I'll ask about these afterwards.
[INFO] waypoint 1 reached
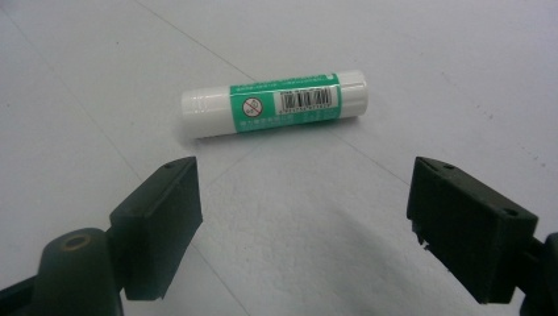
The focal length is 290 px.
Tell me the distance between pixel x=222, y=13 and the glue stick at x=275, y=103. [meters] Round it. 0.14 m.
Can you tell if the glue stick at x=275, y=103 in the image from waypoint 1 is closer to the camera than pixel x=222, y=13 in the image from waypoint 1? Yes.
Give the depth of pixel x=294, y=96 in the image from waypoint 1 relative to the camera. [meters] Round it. 0.15 m.
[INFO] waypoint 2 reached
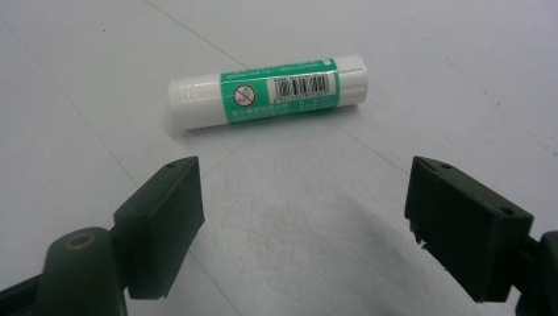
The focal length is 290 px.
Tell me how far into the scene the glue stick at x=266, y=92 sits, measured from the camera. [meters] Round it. 0.14 m.
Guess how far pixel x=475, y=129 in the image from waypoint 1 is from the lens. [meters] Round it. 0.16 m.
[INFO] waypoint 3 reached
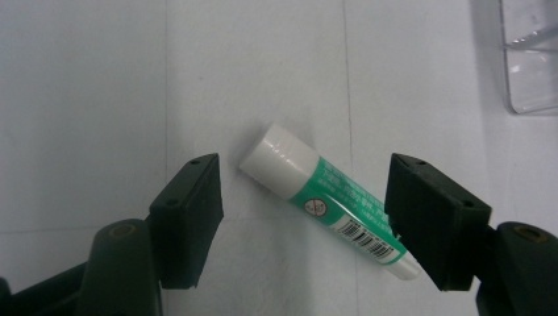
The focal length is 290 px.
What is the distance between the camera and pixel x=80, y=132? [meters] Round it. 0.12 m.
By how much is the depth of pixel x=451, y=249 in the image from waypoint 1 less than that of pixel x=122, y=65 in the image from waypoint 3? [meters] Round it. 0.05 m.
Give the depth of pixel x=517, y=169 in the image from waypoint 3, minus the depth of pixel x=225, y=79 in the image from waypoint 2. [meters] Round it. 0.04 m.
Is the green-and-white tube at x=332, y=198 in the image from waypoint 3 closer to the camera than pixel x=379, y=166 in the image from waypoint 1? Yes.
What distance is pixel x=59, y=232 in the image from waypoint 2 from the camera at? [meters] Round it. 0.13 m.
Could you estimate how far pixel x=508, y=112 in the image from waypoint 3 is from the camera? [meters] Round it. 0.18 m.
